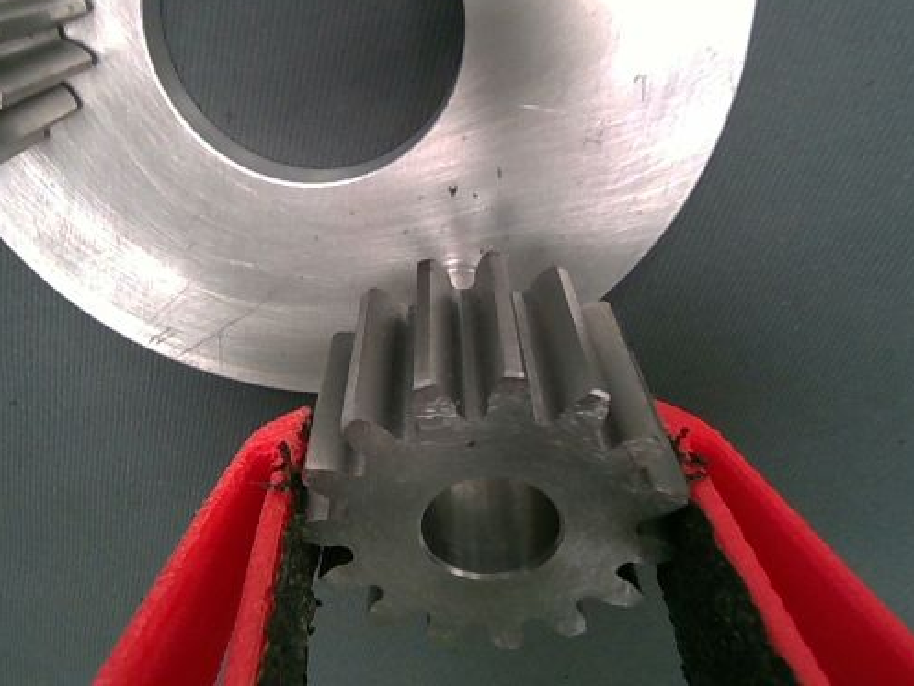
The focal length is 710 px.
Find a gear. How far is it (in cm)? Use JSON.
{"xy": [490, 466], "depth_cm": 7.4}
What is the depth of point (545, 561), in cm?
8.0
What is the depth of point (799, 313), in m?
0.13
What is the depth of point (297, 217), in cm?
12.3
